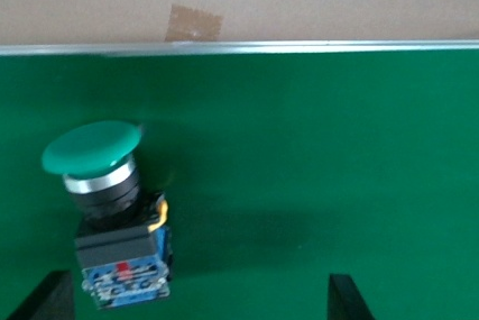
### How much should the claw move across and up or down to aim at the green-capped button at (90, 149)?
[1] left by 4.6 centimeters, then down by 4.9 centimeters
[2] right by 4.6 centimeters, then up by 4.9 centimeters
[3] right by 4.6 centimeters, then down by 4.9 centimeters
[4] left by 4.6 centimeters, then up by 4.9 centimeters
[4]

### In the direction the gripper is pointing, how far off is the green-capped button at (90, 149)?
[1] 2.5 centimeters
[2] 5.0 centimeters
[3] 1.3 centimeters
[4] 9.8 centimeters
[3]

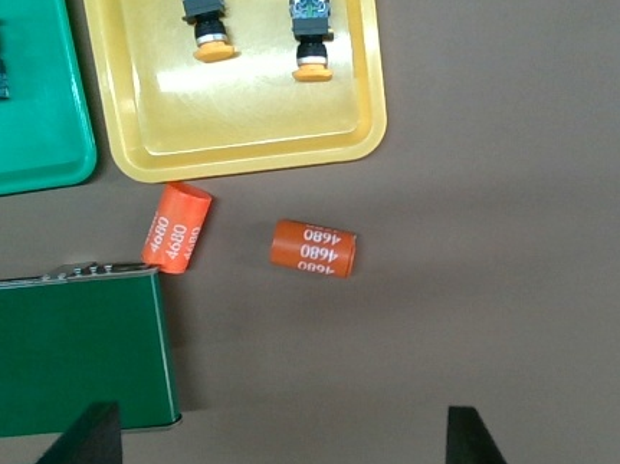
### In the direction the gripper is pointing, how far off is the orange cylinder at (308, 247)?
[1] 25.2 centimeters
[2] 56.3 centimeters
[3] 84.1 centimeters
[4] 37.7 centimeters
[4]

